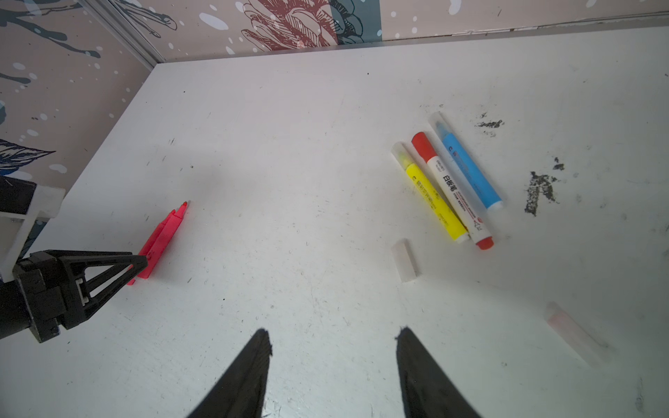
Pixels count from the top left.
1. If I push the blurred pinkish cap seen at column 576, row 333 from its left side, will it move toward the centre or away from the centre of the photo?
Away from the centre
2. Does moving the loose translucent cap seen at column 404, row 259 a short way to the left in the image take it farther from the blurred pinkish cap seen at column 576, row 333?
Yes
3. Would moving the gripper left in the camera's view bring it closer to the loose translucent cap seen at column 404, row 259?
No
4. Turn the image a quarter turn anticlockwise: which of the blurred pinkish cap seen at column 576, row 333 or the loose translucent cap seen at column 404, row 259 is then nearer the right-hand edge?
The blurred pinkish cap
